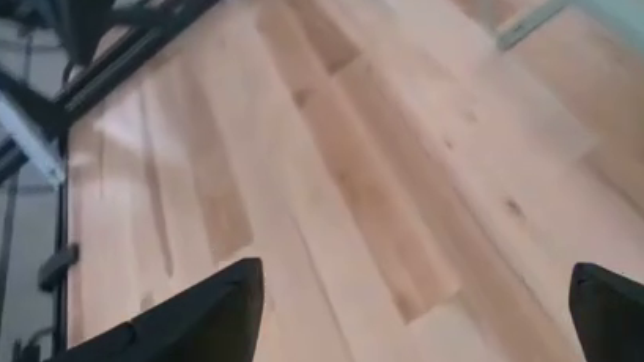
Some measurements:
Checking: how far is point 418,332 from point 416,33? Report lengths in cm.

26.7 centimetres

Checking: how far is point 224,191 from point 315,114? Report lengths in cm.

11.3 centimetres

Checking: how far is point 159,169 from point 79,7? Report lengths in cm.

19.1 centimetres

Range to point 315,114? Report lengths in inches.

18.8 inches

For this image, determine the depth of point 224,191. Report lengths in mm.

494 millimetres

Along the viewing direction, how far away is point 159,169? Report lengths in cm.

57.5 centimetres

